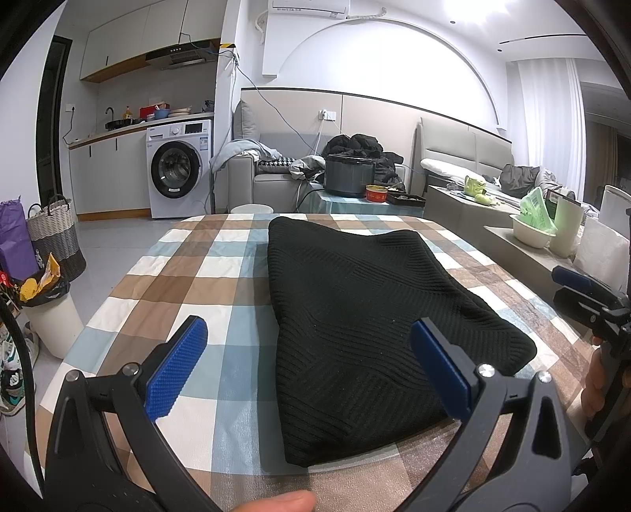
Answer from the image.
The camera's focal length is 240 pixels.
Which of the surface at <282, 160> and the surface at <301, 421> is the camera farther from?
Answer:
The surface at <282, 160>
What's farther from the viewpoint: the surface at <231, 194> or the surface at <455, 161>?
Answer:
The surface at <455, 161>
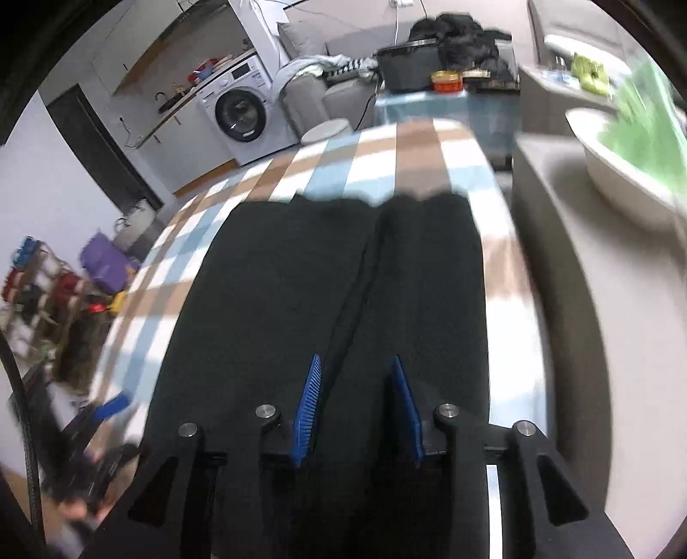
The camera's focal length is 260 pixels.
Which of the surface at <382, 158> and the surface at <524, 255> is the camera farther from?
Answer:
The surface at <382, 158>
What's farther from the viewpoint: the surface at <164, 283> or the surface at <199, 185>?
Answer:
The surface at <199, 185>
